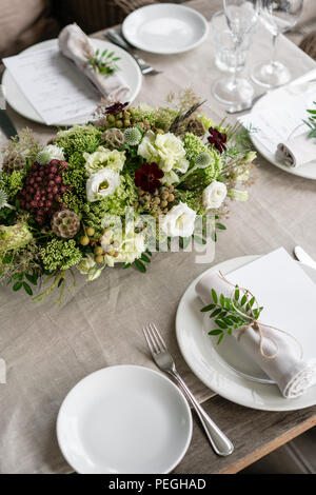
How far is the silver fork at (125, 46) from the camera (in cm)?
137.1
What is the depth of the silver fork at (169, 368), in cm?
78.8
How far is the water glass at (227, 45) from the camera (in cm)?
131.6
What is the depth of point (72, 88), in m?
1.263
